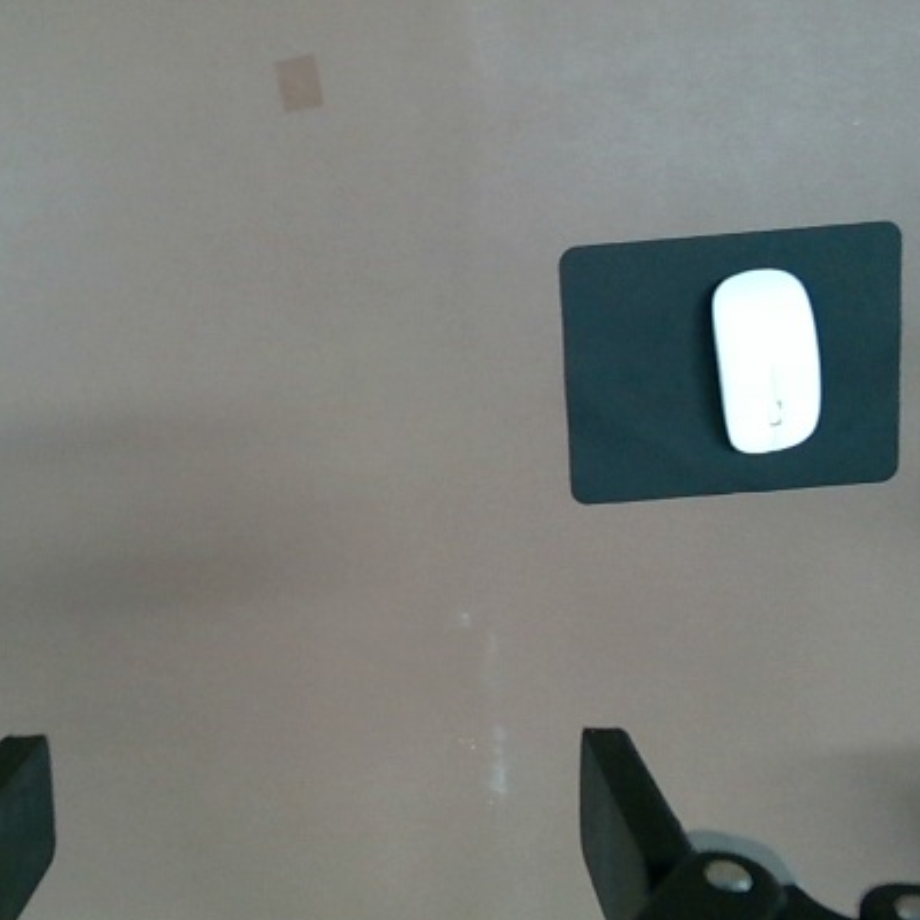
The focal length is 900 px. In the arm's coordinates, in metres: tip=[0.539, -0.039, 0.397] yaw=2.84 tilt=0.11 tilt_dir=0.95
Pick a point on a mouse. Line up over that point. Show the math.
Mouse: at (768, 352)
Going straight down, the gripper lands at: (382, 387)
Gap right in the image ≈ 0.229 m
Gap up in the image ≈ 0.020 m
Image right, in the arm's axes = (cos(yaw), sin(yaw)) = (cos(2.84), sin(2.84)) = (-0.955, 0.297)
Image up, in the arm's axes = (-sin(yaw), cos(yaw)) = (-0.297, -0.955)
Move = gap right · image right + gap up · image up = 0.229 · (-0.955, 0.297) + 0.020 · (-0.297, -0.955) = (-0.225, 0.049) m
New position = tip + move = (0.539, -0.039) + (-0.225, 0.049) = (0.314, 0.010) m
Distance to move = √((-0.225)² + 0.049²) = 0.230 m
Lined up to begin with (within 0.02 m)? 0.230 ≥ 0.02, so no
